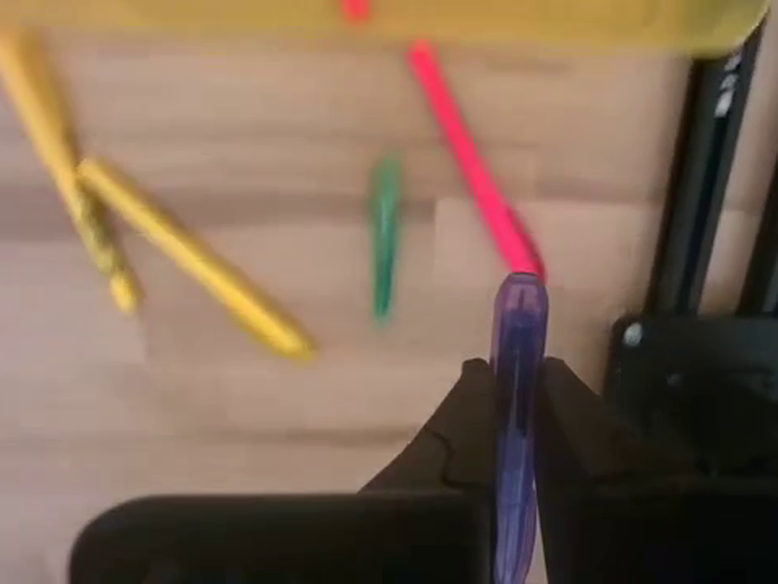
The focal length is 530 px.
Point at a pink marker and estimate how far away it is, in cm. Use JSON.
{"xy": [516, 245], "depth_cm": 26.5}
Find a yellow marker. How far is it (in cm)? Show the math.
Location: (224, 283)
Edge pixels: (83, 161), (307, 357)
Apparent size = sqrt((307 - 83)^2 + (357 - 161)^2) = 298 px
Real size ≈ 13.8 cm
Depth = focal length * real size / apparent size = 530 * 13.8 / 298 = 24.5 cm
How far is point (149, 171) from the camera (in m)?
0.246
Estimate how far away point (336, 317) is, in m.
0.280
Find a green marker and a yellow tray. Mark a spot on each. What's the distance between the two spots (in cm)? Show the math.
Green marker: at (386, 188), depth ≈ 25.6 cm
Yellow tray: at (681, 25), depth ≈ 23.7 cm
Gap in the image plane ≈ 15.4 cm
Depth gap = 25.6 - 23.7 = 1.9 cm
Straight-line distance = sqrt(gap in the image plane^2 + depth gap^2) = sqrt(15.4^2 + 1.9^2) = 15.5 cm
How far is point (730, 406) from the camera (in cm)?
24.0
